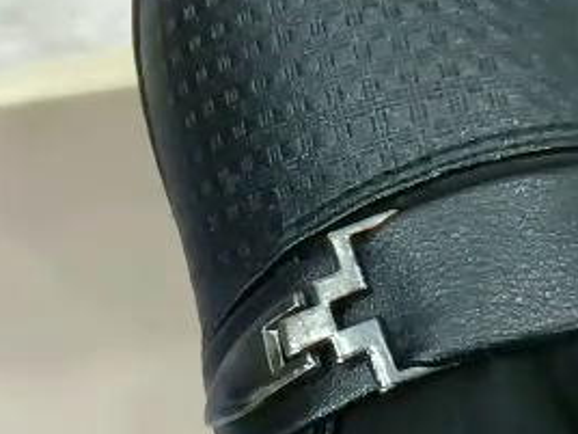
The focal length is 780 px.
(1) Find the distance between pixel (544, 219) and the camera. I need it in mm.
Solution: 90 mm.
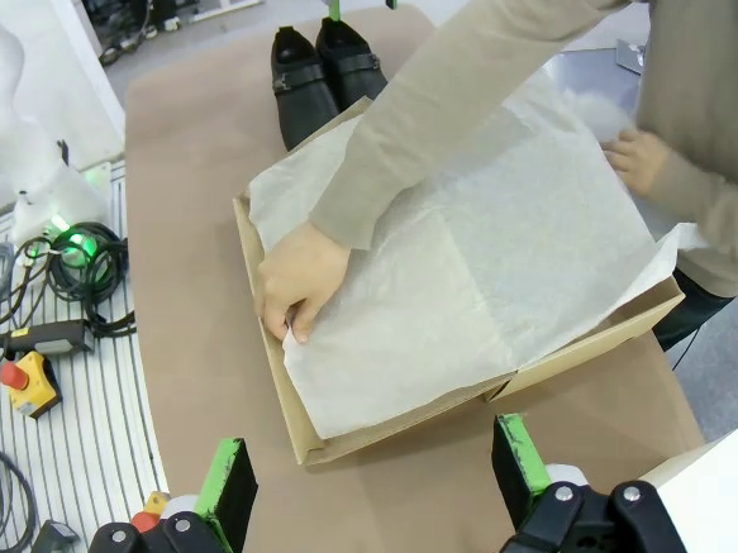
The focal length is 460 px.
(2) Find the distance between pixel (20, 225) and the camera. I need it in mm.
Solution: 681 mm.
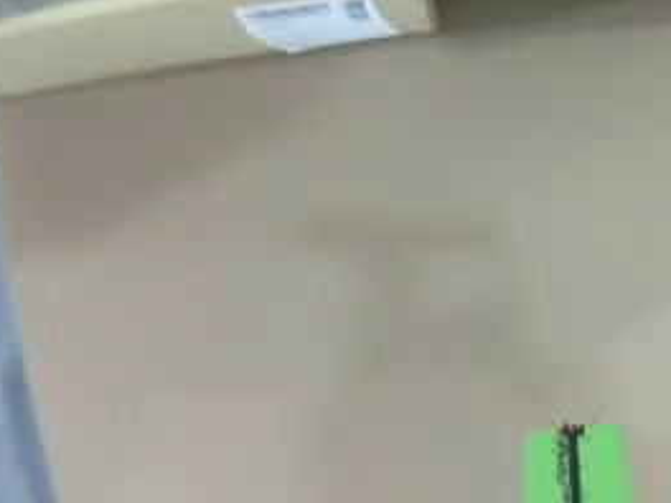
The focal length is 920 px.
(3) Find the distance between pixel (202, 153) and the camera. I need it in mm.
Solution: 421 mm.
